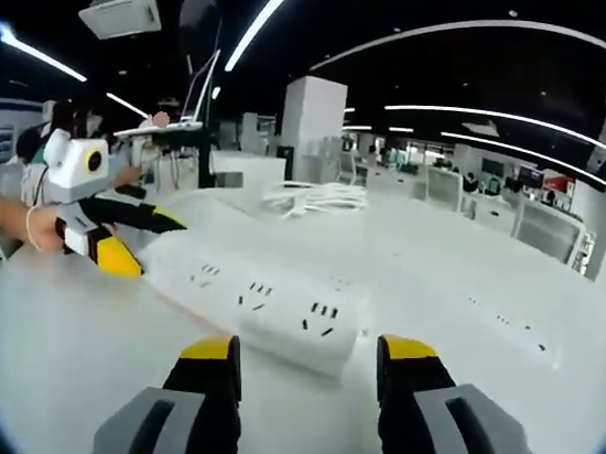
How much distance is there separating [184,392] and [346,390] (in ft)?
0.363

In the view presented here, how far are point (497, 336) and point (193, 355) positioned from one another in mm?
268

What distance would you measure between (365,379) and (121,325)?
0.220 m

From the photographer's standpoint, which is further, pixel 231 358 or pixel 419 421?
pixel 231 358

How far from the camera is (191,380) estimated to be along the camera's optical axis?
64 millimetres

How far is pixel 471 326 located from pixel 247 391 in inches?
8.96

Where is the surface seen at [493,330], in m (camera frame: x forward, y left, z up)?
(0.171, -0.207, -0.110)

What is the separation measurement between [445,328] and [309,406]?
16.2cm

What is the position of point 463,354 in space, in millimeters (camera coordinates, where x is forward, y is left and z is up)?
(146, -141, -111)

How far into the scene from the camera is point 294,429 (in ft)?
0.304

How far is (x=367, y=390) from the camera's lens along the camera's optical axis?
4.87 inches

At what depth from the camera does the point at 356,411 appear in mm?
106

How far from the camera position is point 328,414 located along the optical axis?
104 mm

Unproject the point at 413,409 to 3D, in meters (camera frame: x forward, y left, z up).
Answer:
(0.056, -0.039, -0.064)

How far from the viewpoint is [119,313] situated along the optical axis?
17.6 cm

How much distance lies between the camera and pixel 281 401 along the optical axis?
113 millimetres

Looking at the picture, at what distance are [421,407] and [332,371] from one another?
0.092m

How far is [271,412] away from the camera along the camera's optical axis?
104mm

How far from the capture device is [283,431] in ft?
0.297
